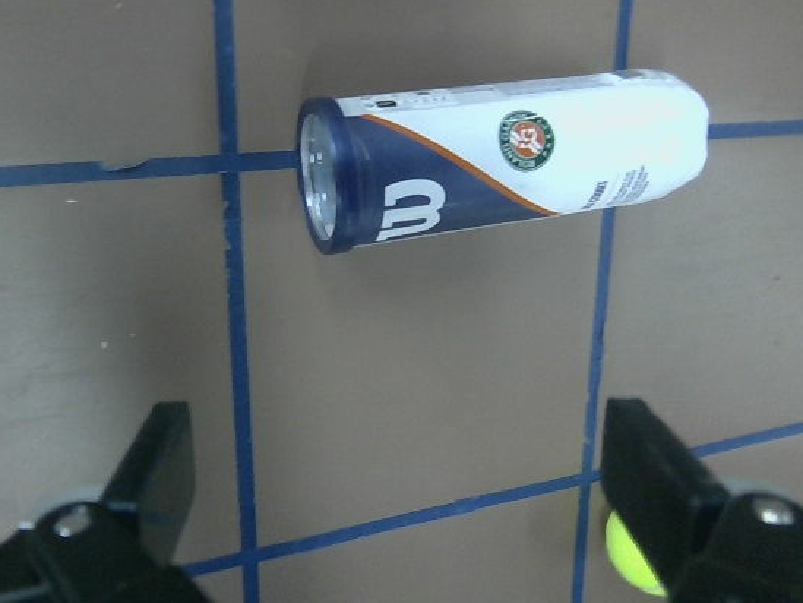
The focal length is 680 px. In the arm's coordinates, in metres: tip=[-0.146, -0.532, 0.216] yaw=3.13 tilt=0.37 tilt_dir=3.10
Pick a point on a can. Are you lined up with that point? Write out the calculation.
Can: at (438, 160)
Going straight down, the gripper lands at: (225, 237)
Gap right in the picture: about 0.086 m
Gap up in the picture: about 0.044 m
Picture right, in the arm's axes = (cos(yaw), sin(yaw)) = (cos(3.13), sin(3.13)) = (-1.000, 0.012)
Picture up, in the arm's axes = (-sin(yaw), cos(yaw)) = (-0.012, -1.000)
Move = gap right * picture right + gap up * picture up = 0.086 * (-1.000, 0.012) + 0.044 * (-0.012, -1.000) = (-0.087, -0.043) m
Target = tip + move = (-0.146, -0.532) + (-0.087, -0.043) = (-0.233, -0.575) m
Length of the move = sqrt((-0.087)^2 + (-0.043)^2) = 0.097 m
Lined up (within 0.02 m)? 0.097 >= 0.02, so no
